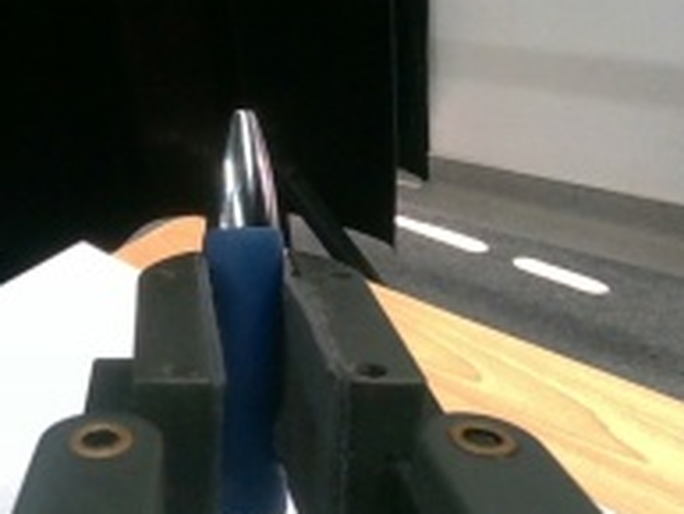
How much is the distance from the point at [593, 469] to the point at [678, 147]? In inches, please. roughly 53.3 in
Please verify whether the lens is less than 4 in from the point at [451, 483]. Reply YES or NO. YES
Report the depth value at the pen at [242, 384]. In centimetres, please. roughly 9.9 cm
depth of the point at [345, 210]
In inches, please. roughly 58.6 in
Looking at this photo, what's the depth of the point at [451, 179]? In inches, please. roughly 75.9 in
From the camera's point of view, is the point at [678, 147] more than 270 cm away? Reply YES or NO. NO
